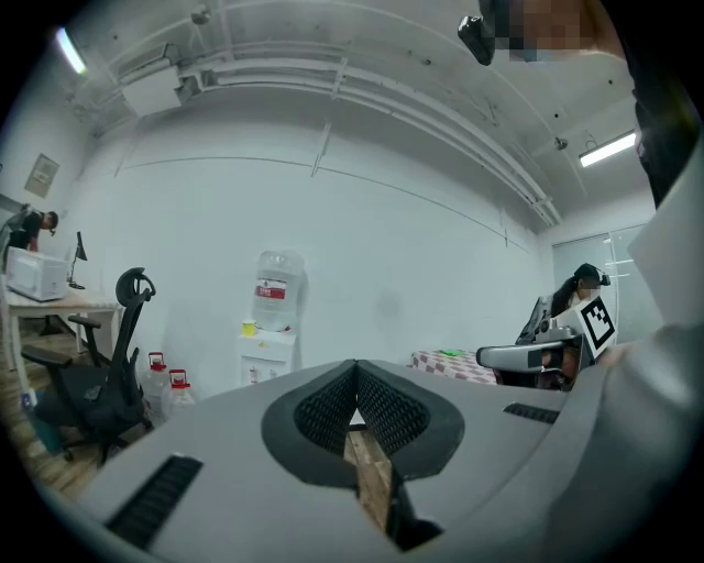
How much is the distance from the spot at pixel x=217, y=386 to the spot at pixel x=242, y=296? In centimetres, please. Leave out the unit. 73.4
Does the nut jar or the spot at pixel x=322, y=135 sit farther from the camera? No nut jar in view.
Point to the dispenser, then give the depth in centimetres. x=267, y=353, 76.4 centimeters
